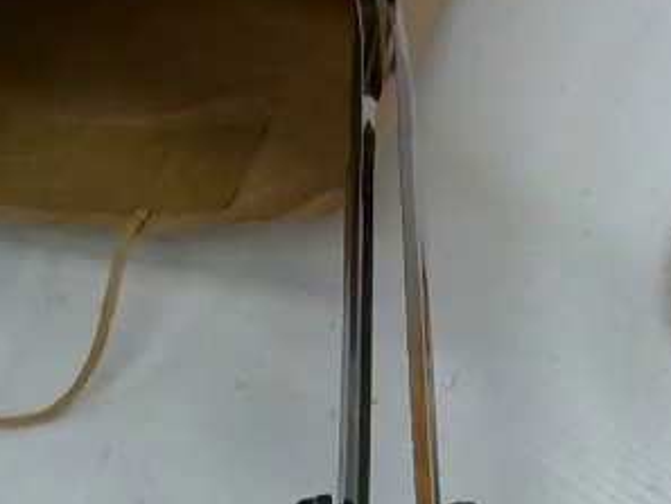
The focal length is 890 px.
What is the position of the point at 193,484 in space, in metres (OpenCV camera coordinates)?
(-0.052, 0.085, 0.320)

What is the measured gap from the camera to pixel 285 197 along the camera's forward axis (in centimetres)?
33.8

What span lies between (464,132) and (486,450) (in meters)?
0.127

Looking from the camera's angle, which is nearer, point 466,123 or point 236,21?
point 466,123

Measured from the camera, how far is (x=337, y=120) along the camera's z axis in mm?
352

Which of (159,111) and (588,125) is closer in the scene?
(588,125)

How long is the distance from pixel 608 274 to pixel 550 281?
2.1 centimetres

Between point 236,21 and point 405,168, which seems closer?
point 405,168

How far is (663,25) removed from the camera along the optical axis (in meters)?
0.354

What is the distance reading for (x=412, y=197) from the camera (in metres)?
0.342

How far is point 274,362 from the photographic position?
333 mm

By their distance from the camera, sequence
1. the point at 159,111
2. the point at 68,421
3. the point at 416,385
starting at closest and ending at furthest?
the point at 416,385 < the point at 68,421 < the point at 159,111

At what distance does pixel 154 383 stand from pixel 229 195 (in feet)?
0.251

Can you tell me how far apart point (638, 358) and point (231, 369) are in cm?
14.9

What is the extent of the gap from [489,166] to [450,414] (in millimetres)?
99

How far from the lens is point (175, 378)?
33.9 cm

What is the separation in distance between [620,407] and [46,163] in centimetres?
24.1

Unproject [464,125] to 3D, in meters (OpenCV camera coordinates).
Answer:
(0.051, -0.049, 0.356)

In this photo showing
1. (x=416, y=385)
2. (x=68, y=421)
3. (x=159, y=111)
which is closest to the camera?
(x=416, y=385)

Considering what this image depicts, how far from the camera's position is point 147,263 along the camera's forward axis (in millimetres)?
362

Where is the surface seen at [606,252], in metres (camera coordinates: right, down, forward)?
(0.099, 0.000, 0.321)

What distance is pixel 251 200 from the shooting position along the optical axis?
0.342 m

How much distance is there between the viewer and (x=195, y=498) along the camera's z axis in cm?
31.8
